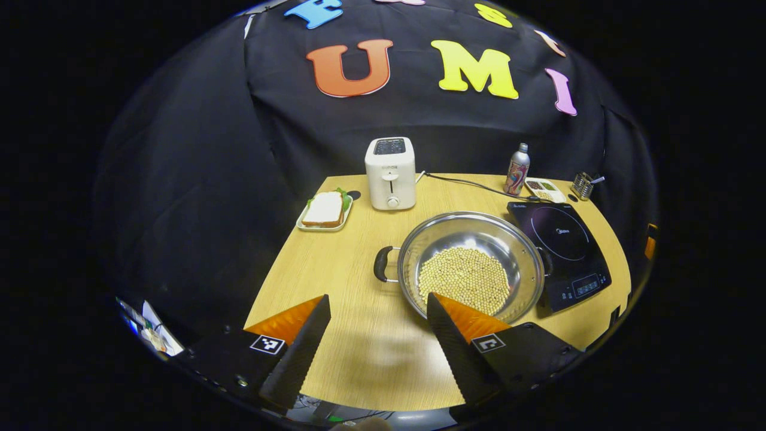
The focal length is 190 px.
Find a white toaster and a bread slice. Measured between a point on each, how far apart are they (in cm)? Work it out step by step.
White toaster: pixel (389, 157), depth: about 44.5 cm
Bread slice: pixel (323, 216), depth: about 47.4 cm
Gap across the image: about 23.4 cm
Depth gap = 47.4 - 44.5 = 2.9 cm
Total distance = sqrt(gap across the image^2 + depth gap^2) = sqrt(23.4^2 + 2.9^2) = 23.6 cm
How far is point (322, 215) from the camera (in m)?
0.476
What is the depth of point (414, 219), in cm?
48.5
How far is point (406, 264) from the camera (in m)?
0.315
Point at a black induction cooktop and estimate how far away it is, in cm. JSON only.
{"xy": [543, 214], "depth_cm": 36.1}
